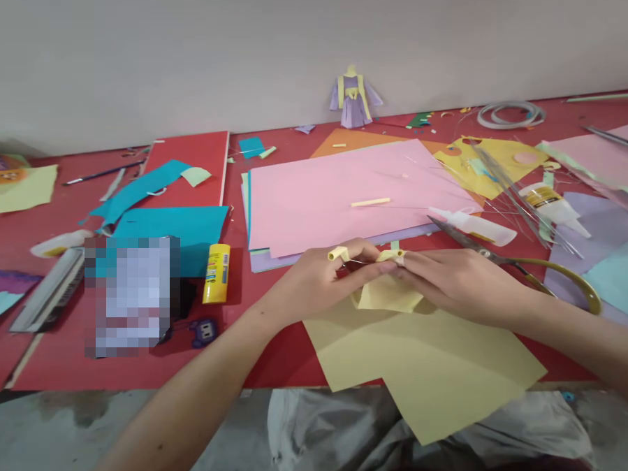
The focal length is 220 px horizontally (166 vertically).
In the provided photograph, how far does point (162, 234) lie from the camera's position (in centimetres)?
35.1

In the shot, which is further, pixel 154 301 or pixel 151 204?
pixel 151 204

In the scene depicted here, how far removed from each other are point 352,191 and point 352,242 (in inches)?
6.33

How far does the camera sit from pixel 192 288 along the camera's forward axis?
12.02 inches

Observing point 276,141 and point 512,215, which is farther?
point 276,141

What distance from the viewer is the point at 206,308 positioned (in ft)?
0.948

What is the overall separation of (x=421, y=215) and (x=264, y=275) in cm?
23.3

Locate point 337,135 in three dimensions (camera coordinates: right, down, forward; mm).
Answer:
(45, -250, 408)

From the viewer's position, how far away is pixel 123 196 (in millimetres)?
405

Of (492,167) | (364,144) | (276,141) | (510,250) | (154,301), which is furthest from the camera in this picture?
(276,141)

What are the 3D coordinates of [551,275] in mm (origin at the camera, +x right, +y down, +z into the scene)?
(266, 60, 220)

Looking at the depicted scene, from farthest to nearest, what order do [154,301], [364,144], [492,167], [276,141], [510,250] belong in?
[276,141], [364,144], [492,167], [154,301], [510,250]

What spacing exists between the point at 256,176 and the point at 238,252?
181 millimetres

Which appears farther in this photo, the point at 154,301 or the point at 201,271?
the point at 201,271

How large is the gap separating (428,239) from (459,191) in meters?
0.113

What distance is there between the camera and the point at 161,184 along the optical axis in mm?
402

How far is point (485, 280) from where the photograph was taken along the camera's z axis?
0.160 metres

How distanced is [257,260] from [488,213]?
0.323 m

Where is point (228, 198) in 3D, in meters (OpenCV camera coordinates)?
(-0.141, -0.082, 0.382)

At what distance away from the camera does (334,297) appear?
0.186 meters

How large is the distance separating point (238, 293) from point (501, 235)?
0.333 m

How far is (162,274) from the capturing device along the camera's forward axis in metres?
0.277

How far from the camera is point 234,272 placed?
309 millimetres
